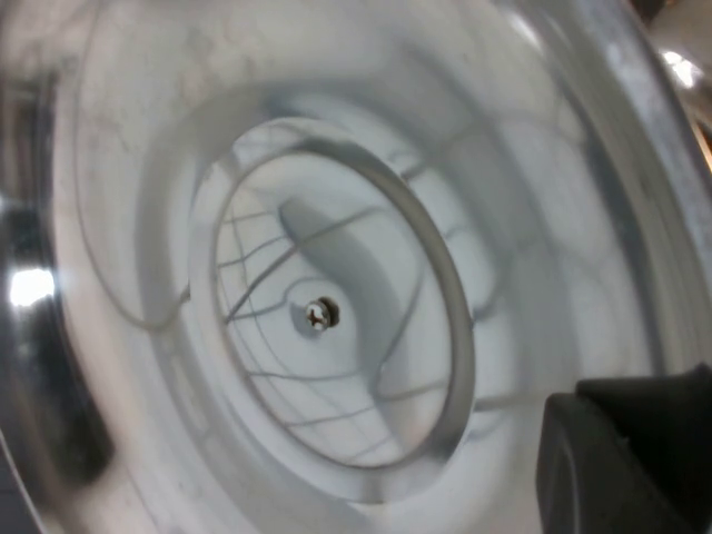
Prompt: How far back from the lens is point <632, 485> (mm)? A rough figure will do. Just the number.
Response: 82

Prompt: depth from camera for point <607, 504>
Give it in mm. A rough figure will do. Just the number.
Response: 78

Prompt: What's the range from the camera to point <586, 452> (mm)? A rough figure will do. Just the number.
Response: 90

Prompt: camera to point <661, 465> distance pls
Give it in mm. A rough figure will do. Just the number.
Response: 100

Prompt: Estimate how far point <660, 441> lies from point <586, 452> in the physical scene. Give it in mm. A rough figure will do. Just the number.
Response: 19

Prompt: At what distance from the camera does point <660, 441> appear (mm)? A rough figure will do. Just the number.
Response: 101

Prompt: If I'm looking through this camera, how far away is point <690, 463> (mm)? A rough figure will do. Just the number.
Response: 94

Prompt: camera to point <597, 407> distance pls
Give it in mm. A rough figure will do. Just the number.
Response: 104

